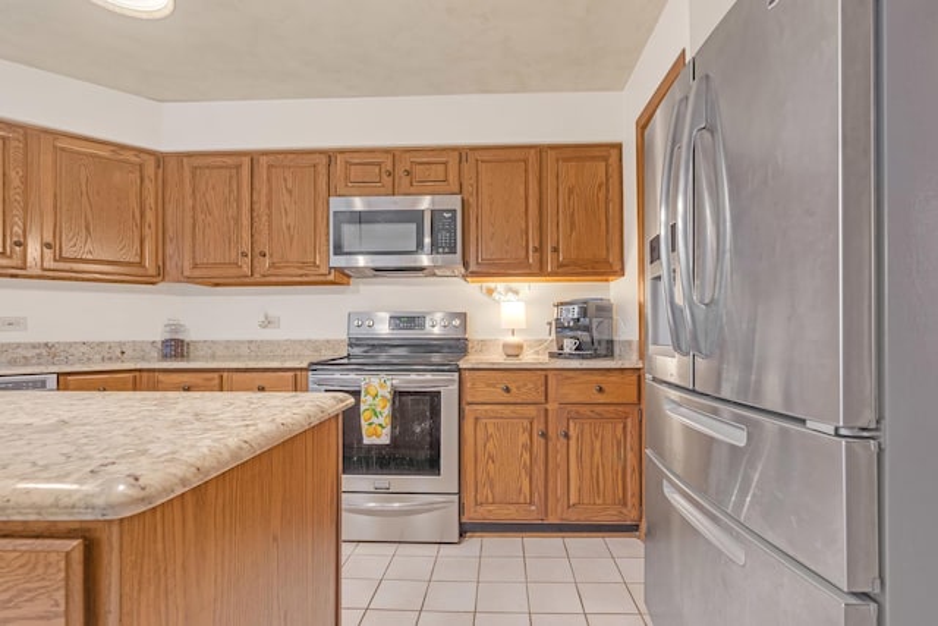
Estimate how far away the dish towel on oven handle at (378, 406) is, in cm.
248.6
